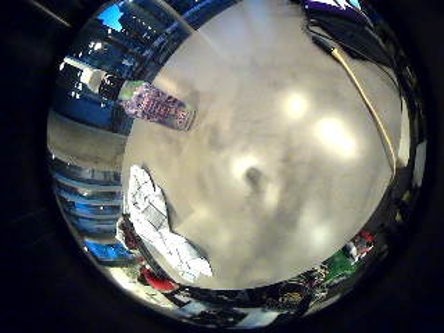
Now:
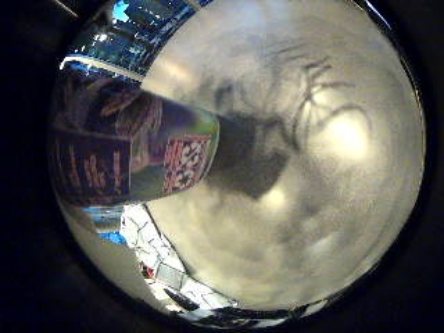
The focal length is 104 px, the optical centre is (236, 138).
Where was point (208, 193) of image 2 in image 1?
[185, 132]
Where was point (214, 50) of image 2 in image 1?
[191, 78]
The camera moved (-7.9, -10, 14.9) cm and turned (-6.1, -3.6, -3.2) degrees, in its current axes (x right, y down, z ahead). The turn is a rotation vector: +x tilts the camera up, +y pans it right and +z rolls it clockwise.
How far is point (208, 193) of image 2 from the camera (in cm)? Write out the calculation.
Match in image 1: (185, 132)
Lens distortion: too large to triangulate
Estimated depth ≈ 9.2 cm
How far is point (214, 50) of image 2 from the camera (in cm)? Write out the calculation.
Match in image 1: (191, 78)
Lens distortion: too large to triangulate
Estimated depth ≈ 11.4 cm
